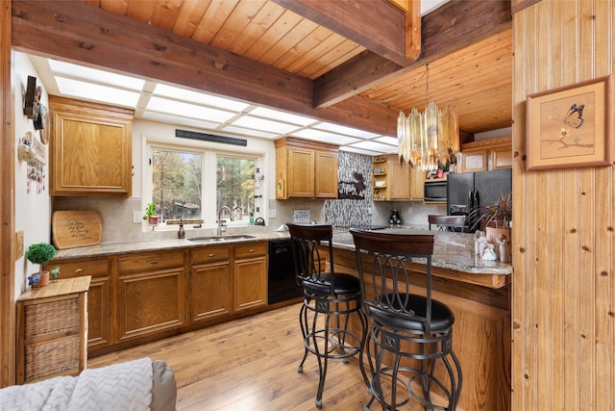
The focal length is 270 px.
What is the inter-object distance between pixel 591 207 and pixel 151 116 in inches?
142

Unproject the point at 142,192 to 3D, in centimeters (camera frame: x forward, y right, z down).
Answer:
(316, -191, -14)

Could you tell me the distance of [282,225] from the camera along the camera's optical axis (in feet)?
13.8

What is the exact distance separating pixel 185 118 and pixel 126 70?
52.0 inches

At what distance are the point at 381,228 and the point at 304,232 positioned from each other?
9.96ft

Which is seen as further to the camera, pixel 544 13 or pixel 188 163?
pixel 188 163

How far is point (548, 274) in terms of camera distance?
1.27 m

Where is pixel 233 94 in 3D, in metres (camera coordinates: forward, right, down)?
(2.13, -0.57, -0.86)

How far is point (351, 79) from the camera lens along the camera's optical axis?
7.29ft

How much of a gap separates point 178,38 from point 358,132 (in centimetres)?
230

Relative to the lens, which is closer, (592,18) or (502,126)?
(592,18)

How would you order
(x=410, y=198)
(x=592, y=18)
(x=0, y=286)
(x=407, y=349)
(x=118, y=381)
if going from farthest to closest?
(x=410, y=198) > (x=407, y=349) > (x=0, y=286) > (x=592, y=18) > (x=118, y=381)

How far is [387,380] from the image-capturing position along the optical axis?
206cm

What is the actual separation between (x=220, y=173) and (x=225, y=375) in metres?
2.51

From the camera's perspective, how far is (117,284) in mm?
2477

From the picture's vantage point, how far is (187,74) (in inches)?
75.7

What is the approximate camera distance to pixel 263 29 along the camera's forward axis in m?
1.80

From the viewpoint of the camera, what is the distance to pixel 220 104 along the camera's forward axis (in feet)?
8.43

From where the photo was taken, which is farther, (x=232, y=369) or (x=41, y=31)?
(x=232, y=369)

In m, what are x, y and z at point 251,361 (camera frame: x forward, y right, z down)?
(2.31, -0.48, 1.32)

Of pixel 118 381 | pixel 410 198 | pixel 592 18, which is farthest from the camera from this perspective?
pixel 410 198

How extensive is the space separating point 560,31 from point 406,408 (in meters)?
2.22

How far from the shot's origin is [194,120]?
312cm
